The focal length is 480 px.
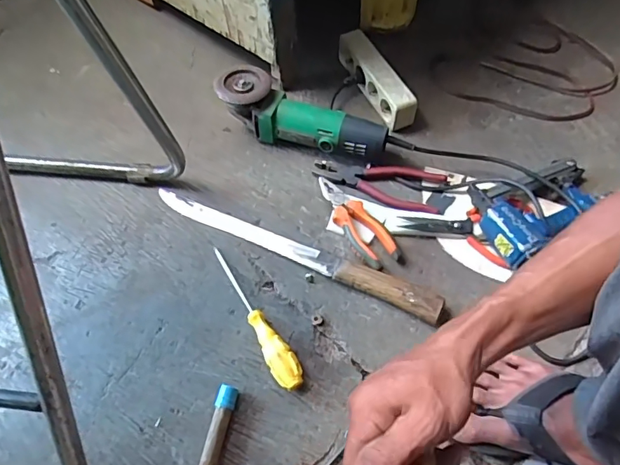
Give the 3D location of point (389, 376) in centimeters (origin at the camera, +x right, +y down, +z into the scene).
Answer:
(5.3, 9.7, 32.5)

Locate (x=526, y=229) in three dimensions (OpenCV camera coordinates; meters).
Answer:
(0.280, -0.005, 0.623)

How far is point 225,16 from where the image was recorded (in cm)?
77.4

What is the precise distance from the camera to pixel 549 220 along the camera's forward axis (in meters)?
0.662

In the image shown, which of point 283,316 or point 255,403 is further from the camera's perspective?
point 283,316

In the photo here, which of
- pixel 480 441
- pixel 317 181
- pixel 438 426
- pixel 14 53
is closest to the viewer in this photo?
pixel 438 426

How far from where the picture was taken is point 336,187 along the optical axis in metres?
0.697

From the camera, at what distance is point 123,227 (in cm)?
68.6

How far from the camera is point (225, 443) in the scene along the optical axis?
21.29 inches

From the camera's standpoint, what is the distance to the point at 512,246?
618 mm

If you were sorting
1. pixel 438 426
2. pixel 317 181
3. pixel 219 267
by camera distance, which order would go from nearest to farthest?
pixel 438 426
pixel 219 267
pixel 317 181

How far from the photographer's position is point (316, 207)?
705 mm

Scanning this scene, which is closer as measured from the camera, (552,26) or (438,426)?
(438,426)

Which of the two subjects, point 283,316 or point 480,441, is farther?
point 283,316

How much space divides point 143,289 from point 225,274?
109 mm

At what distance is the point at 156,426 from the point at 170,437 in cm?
2.1

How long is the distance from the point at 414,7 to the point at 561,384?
679 mm

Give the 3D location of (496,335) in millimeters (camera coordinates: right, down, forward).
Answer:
(135, 75, 351)

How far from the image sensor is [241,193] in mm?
714

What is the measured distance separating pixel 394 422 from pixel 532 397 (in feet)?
0.950

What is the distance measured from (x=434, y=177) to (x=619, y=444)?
0.414 m

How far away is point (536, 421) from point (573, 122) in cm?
52.0

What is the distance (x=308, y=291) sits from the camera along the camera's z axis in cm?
63.6
